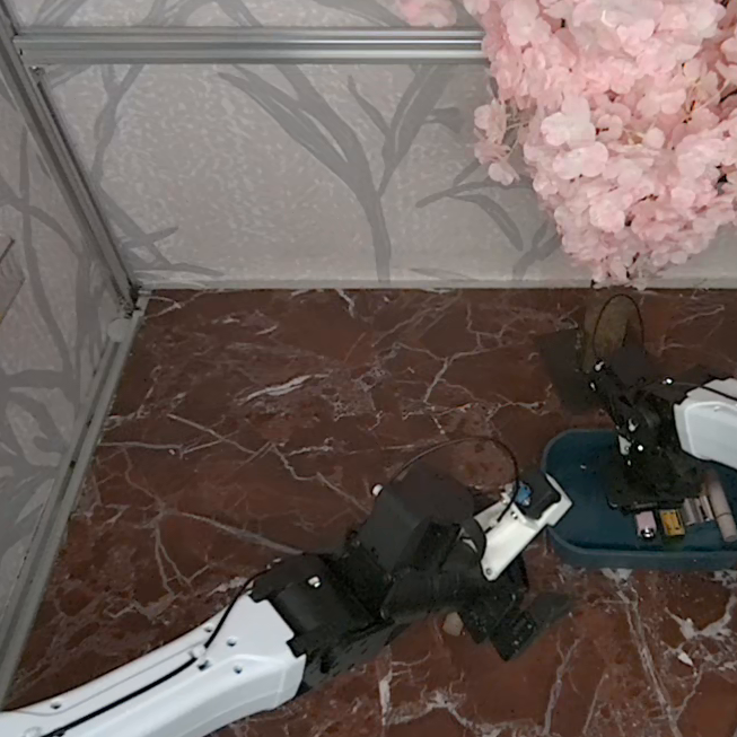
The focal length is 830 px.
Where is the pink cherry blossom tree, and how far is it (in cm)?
(695, 51), 61.8 cm
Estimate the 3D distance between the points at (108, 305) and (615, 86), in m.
0.865
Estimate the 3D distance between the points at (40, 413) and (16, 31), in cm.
46.1
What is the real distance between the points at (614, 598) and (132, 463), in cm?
61.5
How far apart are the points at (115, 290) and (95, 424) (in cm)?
22.6
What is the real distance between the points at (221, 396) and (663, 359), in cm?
60.0
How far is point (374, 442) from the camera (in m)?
1.064
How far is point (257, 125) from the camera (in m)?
1.069
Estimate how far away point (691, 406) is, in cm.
70.7
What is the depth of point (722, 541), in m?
0.963
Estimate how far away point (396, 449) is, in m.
1.055
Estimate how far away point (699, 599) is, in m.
0.924
